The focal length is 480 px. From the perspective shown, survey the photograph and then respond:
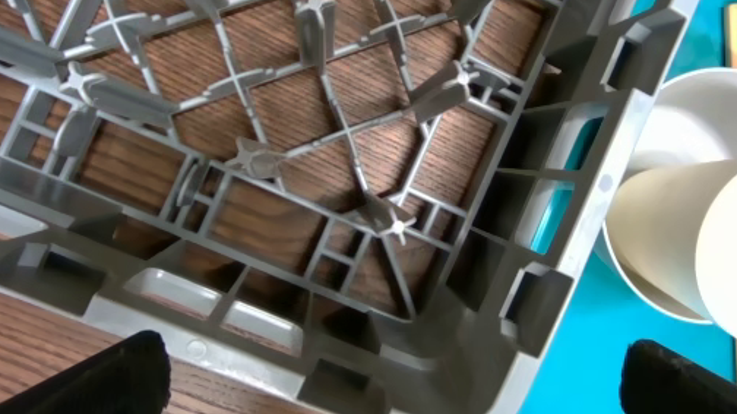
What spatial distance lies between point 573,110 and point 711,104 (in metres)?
0.103

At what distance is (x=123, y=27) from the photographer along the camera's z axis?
202 millimetres

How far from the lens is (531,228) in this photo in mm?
185

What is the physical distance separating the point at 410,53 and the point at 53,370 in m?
0.235

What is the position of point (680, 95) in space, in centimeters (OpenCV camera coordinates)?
(15.5, -5.5, 22.3)

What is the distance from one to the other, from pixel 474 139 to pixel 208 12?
0.140 m

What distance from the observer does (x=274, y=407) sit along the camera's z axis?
0.252 meters

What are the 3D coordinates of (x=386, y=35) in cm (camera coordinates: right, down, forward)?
(0.9, -8.3, 22.8)

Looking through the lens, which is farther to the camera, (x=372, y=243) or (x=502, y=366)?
(x=372, y=243)

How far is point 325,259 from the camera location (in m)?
0.247

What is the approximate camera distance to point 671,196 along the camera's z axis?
196 mm

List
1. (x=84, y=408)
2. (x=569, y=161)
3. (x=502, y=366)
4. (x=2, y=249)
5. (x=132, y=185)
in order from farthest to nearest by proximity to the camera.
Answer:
(x=132, y=185) > (x=569, y=161) > (x=502, y=366) > (x=2, y=249) > (x=84, y=408)

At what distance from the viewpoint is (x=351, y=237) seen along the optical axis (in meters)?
0.247

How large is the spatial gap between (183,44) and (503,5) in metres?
0.163

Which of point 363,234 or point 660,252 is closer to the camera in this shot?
point 660,252

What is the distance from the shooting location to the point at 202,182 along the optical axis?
0.770 ft

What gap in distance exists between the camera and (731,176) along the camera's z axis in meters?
0.170

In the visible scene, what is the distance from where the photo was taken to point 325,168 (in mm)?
243

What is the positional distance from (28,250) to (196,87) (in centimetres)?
11.4

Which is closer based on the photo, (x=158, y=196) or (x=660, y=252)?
(x=660, y=252)

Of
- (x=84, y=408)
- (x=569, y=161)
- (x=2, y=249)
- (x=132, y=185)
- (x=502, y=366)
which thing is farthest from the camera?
(x=132, y=185)

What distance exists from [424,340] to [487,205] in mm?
73

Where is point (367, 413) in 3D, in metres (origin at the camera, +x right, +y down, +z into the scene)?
(0.000, 0.067, 0.156)
